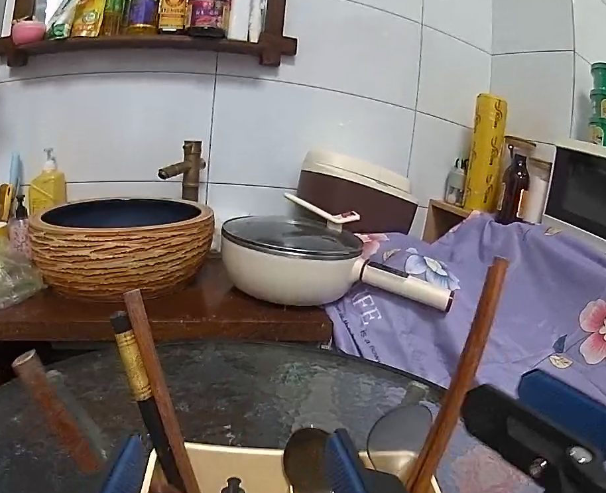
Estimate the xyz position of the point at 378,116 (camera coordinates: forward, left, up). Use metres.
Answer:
(1.160, -0.230, 0.391)

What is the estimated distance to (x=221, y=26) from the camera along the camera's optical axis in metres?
0.860

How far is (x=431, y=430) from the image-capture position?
18.2 cm

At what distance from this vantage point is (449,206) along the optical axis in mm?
1195

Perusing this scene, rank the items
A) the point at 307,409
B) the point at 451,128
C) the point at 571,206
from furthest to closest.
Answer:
the point at 451,128 > the point at 571,206 > the point at 307,409

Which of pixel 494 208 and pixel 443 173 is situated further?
pixel 443 173

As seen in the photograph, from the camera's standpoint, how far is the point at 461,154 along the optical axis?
127.9 cm

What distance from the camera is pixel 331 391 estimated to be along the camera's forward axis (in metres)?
0.518

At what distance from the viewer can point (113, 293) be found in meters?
0.651

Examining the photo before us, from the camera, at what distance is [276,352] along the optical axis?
60.0 cm

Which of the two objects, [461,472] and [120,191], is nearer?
[461,472]

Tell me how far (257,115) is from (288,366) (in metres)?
0.727

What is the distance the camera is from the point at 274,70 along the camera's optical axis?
103.8cm

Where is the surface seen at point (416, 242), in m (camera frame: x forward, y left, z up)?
(0.956, -0.273, 0.017)

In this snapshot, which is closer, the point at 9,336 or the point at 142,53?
the point at 9,336

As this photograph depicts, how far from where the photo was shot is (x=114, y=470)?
0.081 m

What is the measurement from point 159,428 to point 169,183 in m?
0.944

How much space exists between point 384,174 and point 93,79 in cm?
77.4

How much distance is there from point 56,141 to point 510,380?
115.9cm

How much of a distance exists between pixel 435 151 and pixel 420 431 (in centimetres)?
119.7

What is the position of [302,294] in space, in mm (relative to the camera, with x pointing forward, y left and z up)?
(729, 0, -85)

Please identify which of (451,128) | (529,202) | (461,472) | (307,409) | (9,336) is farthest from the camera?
(451,128)

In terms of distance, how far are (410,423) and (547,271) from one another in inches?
31.67
